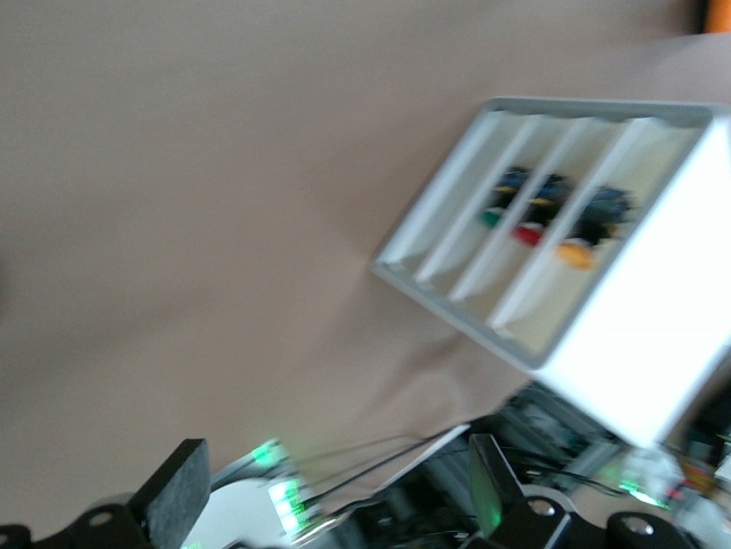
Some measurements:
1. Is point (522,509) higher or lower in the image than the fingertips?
In the image, point (522,509) appears lower than the fingertips.
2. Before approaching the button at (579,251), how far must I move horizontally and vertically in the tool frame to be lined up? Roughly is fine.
The gripper should go 0.21m right and 0.07m up.
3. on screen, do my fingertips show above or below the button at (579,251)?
In the picture, the fingertips are below the button at (579,251).
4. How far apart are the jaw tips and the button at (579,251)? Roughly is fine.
The button at (579,251) is 0.34m away.
